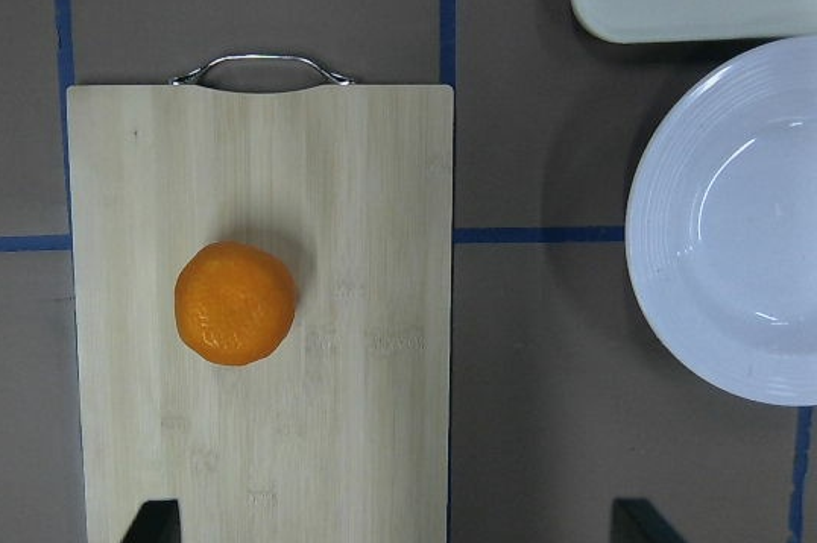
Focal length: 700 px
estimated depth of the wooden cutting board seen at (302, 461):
46.5 centimeters
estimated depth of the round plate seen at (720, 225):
44.3 centimeters
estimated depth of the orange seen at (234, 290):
38.6 centimeters
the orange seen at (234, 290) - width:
6.6 centimeters
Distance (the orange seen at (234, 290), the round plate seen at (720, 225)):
30.6 centimeters
